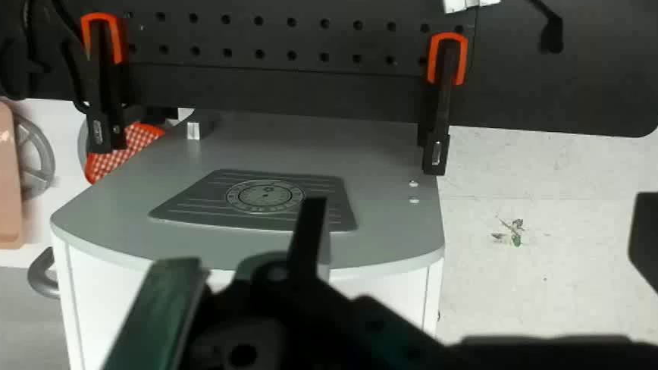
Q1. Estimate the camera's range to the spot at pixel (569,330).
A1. The distance between the lens and the spot at pixel (569,330) is 51.6 in.

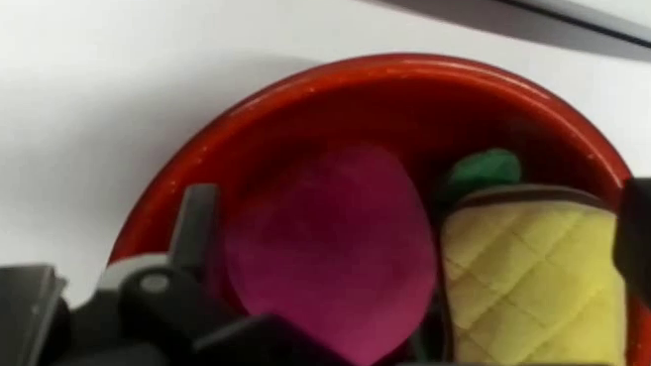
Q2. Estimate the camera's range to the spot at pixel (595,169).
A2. The distance between the lens and the spot at pixel (595,169) is 7.9 in.

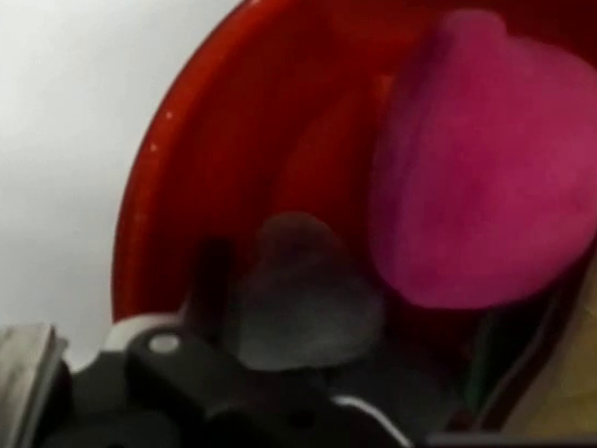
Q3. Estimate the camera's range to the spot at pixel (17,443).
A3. The distance between the lens and the spot at pixel (17,443) is 3.7 in.

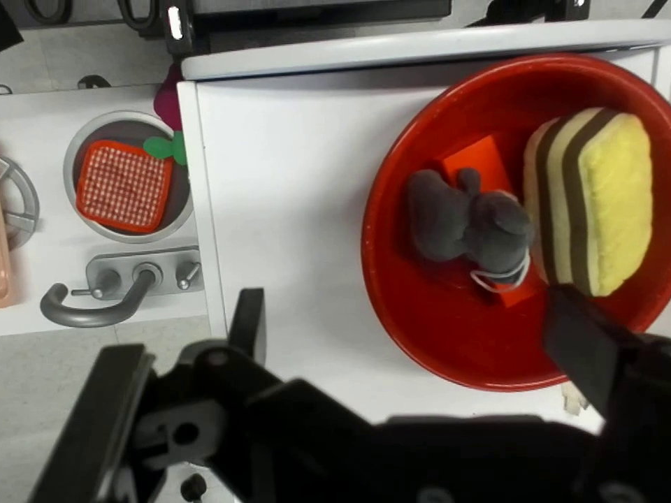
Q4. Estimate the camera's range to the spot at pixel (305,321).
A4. The distance between the lens and the spot at pixel (305,321) is 11.7 in.

